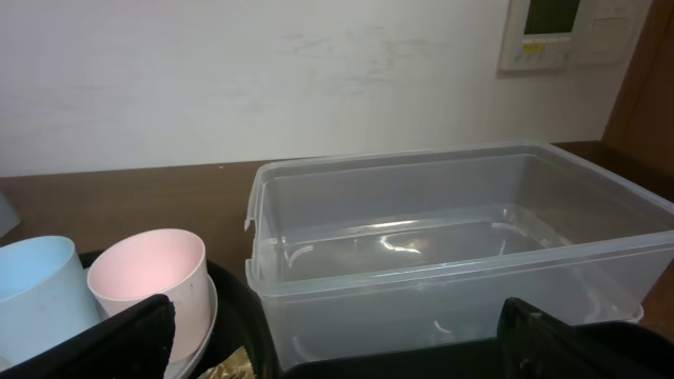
- Would a move to the left bring the gripper in line with the pink cup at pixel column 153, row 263?
- Yes.
- How far must the end effector move forward until its tips are level with the pink cup?
- 15.3 cm.
